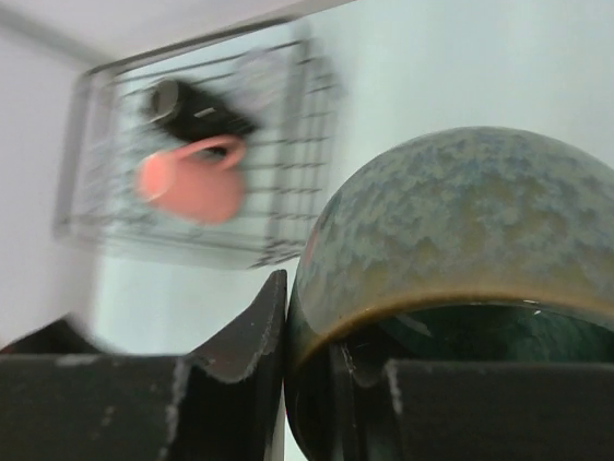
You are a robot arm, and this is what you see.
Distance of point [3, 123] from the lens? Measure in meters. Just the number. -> 0.685
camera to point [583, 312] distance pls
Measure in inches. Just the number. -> 3.0
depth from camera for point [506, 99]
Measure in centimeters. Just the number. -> 39.3
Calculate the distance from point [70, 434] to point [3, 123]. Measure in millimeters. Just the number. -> 827
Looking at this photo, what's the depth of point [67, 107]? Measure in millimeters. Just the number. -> 762
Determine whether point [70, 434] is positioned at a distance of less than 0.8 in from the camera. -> No.
